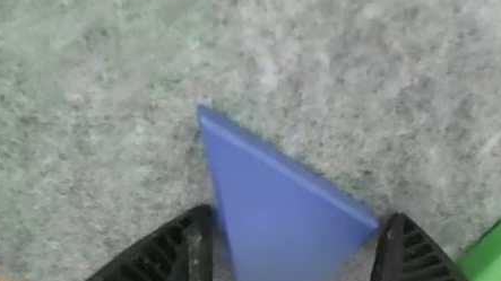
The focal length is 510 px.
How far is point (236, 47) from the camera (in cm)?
10.1
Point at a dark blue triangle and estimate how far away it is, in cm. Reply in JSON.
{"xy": [274, 218], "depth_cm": 10.9}
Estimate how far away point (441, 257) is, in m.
0.103
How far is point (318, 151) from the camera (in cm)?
11.1
